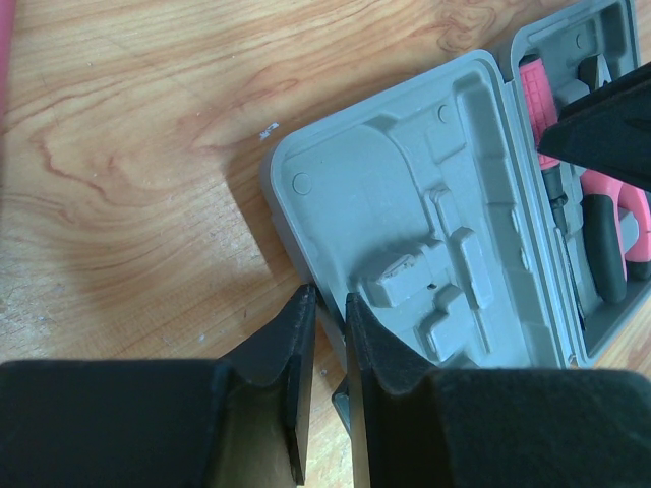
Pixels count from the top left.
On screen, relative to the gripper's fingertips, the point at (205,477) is lower.
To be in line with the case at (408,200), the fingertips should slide 34 millimeters right.
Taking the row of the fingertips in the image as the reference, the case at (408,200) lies above it.
